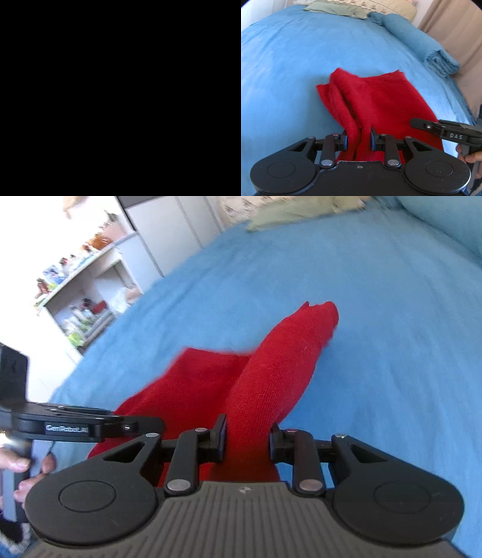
Would the blue bed at (301, 60) be more than 100 millimeters from the camera in this shot?
Yes.
Find the depth of the red cloth at (376, 98).
217 millimeters.
Point (443, 37) vs point (446, 98): is the first one farther from the camera?
Yes.
Depth estimate for point (438, 128), please.
142 millimeters.
What's the depth of point (396, 155) in this frame?
68 millimeters.
Point (375, 64) — depth?
349 millimeters.
